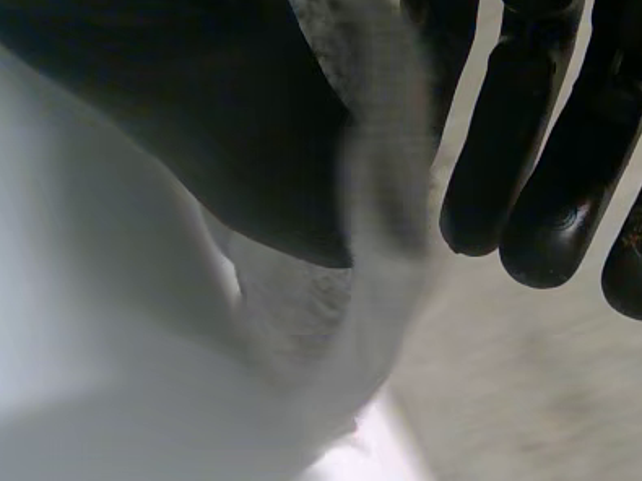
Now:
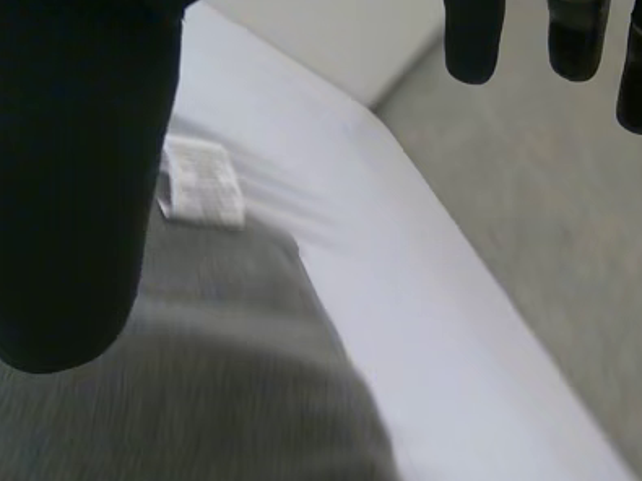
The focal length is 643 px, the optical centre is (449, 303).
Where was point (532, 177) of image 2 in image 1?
out of view
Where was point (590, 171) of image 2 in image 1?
out of view
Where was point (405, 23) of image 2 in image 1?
out of view
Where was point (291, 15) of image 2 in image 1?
out of view
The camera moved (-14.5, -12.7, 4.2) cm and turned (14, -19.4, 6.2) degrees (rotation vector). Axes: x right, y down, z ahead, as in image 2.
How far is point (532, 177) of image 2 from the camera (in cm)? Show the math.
In image 1: out of view, so can't triangulate
Depth ≈ 77.5 cm
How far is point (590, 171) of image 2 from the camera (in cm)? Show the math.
In image 1: out of view, so can't triangulate
Depth ≈ 73.4 cm
